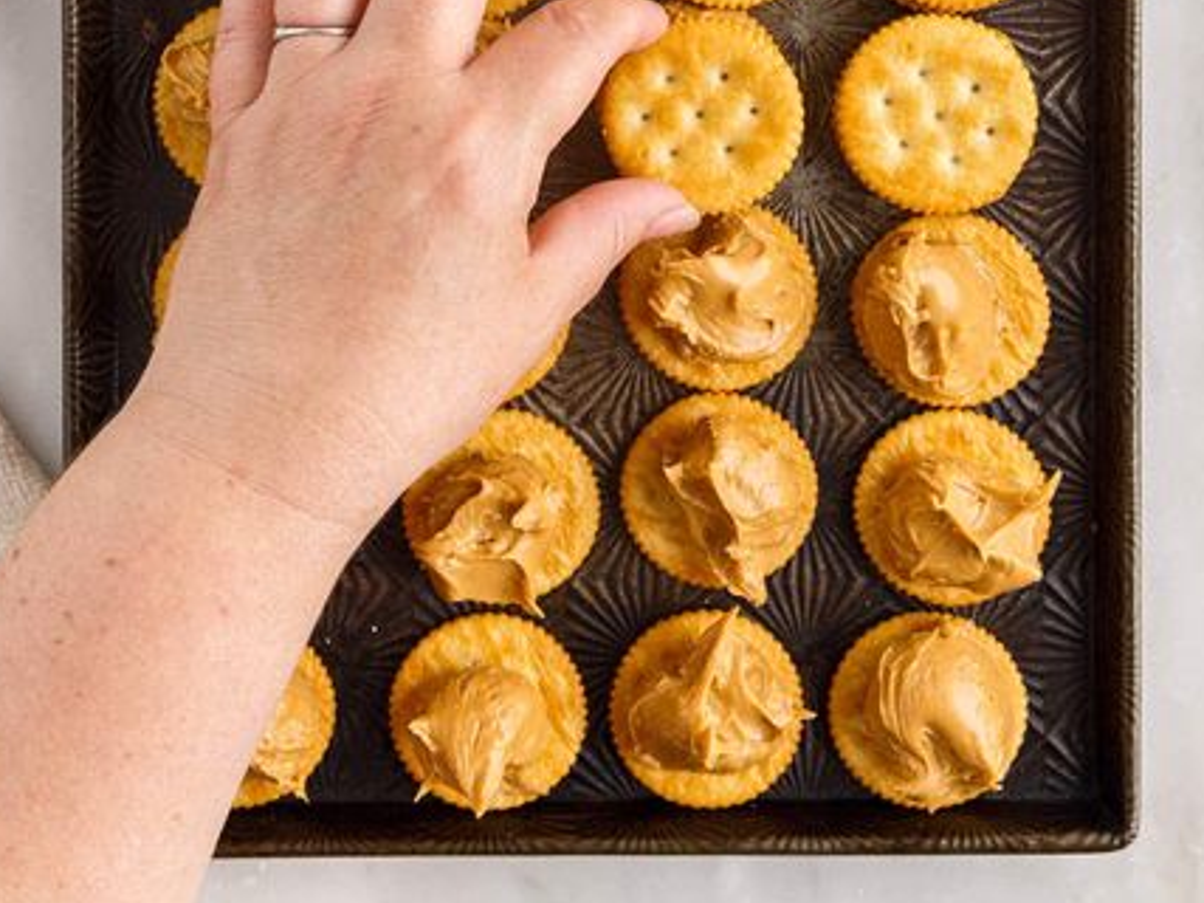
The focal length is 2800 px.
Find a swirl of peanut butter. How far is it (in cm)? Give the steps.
Position in the image: (940, 715)
Opposite edges: (920, 627), (957, 802)
Size in the image = sqrt((957 - 920)**2 + (802 - 627)**2) = 179 px
True size ~ 4.0 cm
Depth = focal length * true size / size in the image = 2800 * 4.0 / 179 = 62.6 cm
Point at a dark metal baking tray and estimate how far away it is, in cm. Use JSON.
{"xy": [819, 38], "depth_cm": 65.8}
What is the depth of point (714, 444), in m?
0.629
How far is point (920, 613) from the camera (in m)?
0.650
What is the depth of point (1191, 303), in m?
0.684
